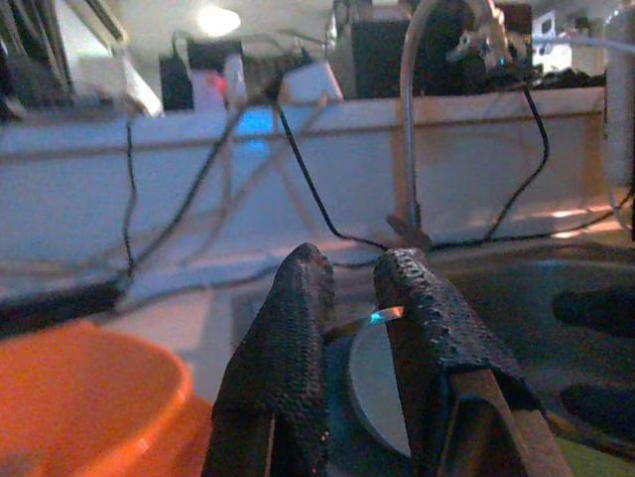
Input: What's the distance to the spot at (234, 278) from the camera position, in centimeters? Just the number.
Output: 54.5
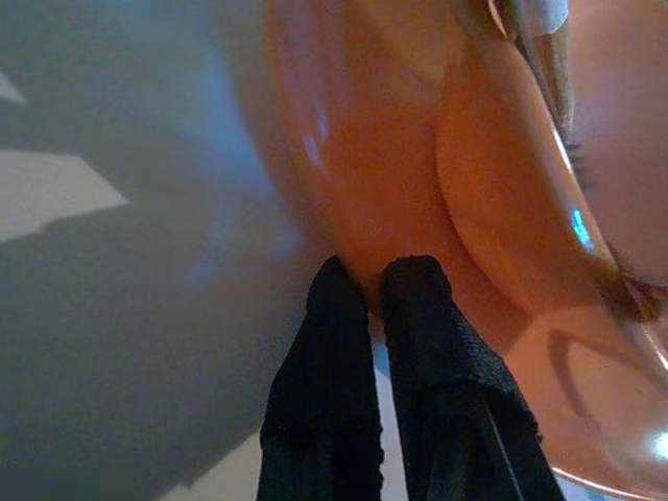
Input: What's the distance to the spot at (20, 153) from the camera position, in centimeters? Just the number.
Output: 7.7
